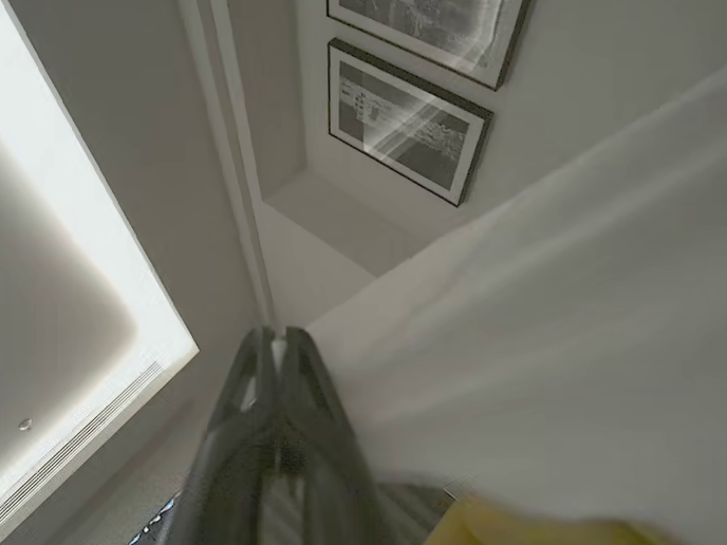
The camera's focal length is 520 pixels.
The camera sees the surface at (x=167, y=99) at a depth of one hundred ninety-one centimetres.
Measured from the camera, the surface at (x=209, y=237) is two hundred fifty-four centimetres away.
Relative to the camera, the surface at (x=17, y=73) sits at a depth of one hundred fifty-one centimetres.
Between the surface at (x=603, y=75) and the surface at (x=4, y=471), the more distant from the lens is the surface at (x=4, y=471).
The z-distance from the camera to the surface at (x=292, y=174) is two hundred thirty-six centimetres.
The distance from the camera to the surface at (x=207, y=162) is two hundred twenty-four centimetres.
